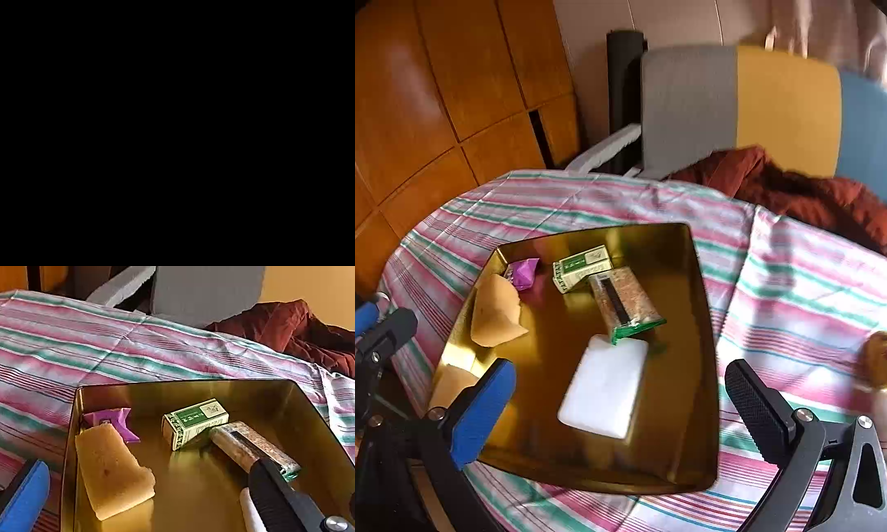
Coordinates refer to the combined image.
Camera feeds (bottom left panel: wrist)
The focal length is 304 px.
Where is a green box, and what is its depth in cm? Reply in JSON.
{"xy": [194, 422], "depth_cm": 32.6}
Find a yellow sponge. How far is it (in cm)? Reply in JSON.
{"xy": [113, 474], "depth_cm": 24.2}
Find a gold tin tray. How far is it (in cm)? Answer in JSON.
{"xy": [67, 506], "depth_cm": 22.5}
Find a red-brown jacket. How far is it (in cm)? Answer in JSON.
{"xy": [351, 349], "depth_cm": 57.1}
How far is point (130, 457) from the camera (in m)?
0.256
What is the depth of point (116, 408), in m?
0.343
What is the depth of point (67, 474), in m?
0.244
